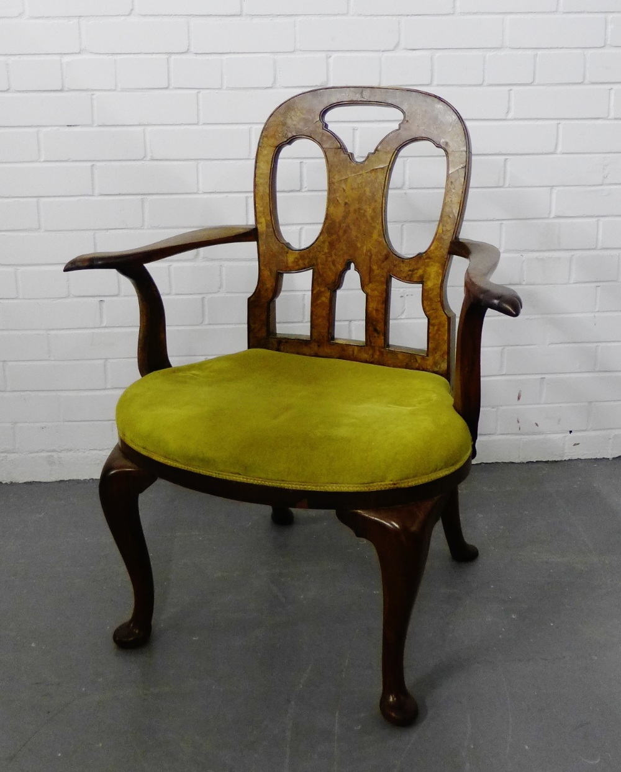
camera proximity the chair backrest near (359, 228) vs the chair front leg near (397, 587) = The chair front leg
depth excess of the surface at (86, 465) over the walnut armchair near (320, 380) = 0.8 m
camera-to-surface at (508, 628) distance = 2.2 m
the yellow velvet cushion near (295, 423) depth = 1.8 m
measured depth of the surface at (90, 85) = 2.6 m
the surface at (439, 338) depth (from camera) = 2.2 m
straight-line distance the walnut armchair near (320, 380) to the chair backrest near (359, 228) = 0.3 m
